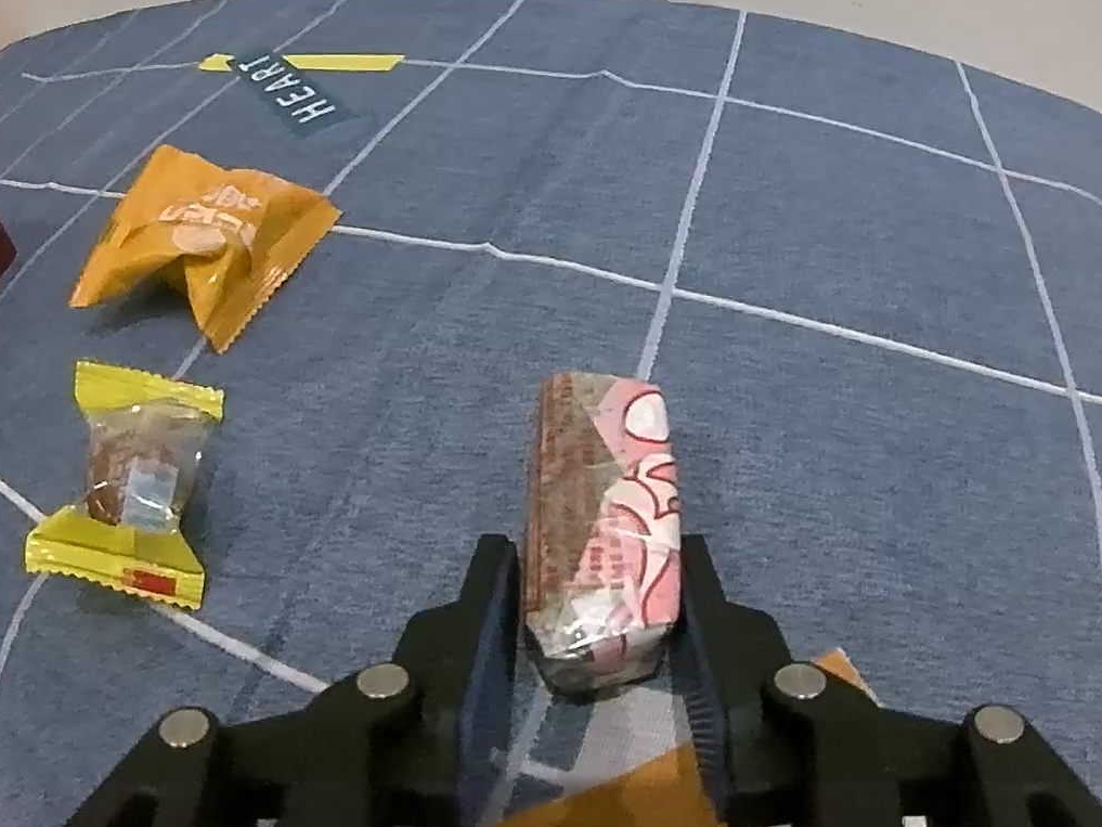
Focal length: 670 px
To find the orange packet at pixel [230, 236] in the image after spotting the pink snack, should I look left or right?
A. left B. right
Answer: A
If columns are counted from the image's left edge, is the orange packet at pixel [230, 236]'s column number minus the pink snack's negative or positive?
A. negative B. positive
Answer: A
